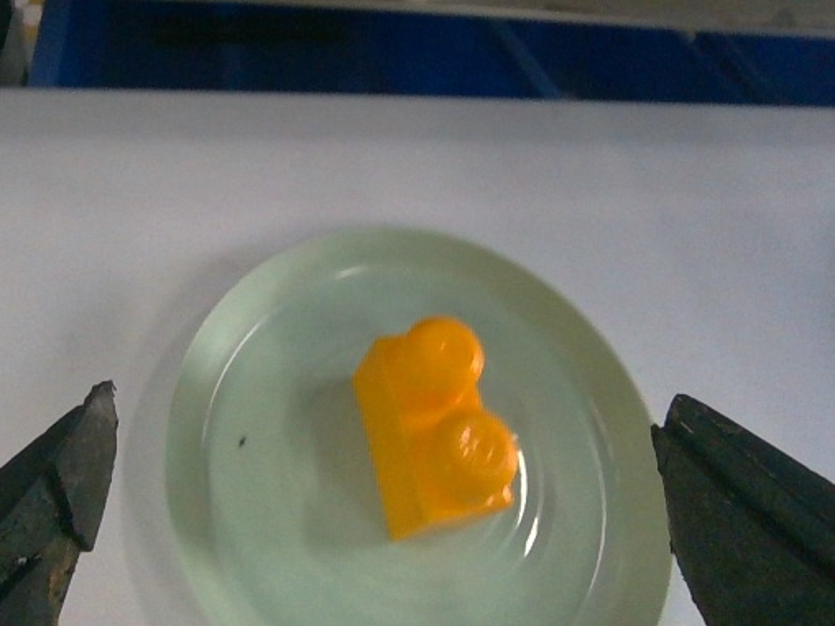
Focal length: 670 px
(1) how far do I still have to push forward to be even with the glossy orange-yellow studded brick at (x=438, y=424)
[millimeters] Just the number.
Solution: 80
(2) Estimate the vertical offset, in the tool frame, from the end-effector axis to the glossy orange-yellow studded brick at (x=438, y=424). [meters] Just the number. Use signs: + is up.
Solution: -0.074
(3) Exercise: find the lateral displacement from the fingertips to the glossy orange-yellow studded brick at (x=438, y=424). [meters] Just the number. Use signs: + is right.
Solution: +0.026
